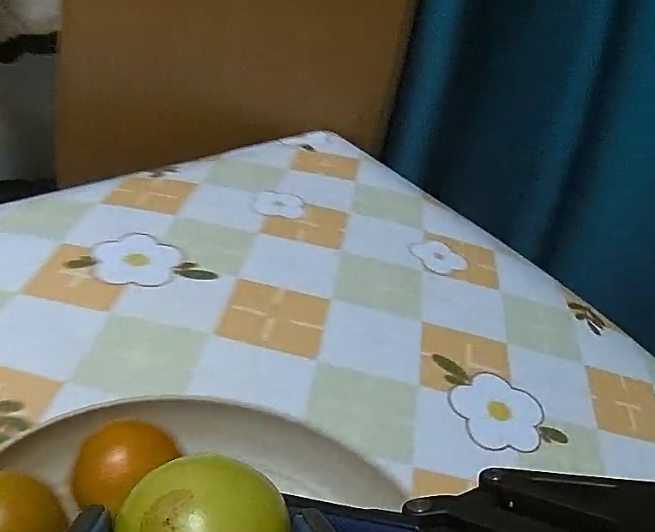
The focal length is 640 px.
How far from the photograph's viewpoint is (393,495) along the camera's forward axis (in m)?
0.232

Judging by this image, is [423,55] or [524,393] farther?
[423,55]

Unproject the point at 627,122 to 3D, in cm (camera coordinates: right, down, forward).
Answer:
(25.4, -12.6, 48.9)

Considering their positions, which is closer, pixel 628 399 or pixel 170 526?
pixel 170 526

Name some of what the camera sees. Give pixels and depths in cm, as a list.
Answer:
- checked tablecloth [283,306]: 35.7 cm
- teal curtain [643,49]: 46.2 cm
- cream plate [326,451]: 24.5 cm

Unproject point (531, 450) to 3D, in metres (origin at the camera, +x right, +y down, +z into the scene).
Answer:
(0.107, 0.089, 0.307)

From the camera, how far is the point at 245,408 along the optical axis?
0.817ft

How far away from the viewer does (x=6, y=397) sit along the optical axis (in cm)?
25.8

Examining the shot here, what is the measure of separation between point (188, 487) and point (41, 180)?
3.704 ft

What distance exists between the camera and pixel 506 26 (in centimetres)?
54.5

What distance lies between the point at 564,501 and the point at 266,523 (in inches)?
3.13

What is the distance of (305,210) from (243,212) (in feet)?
0.150

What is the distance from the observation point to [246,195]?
17.99 inches

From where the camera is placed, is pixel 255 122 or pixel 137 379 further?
pixel 255 122

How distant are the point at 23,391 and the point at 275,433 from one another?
11.8 cm

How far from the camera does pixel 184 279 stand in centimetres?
35.6

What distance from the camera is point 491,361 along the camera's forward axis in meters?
0.359

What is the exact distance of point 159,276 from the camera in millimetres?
356
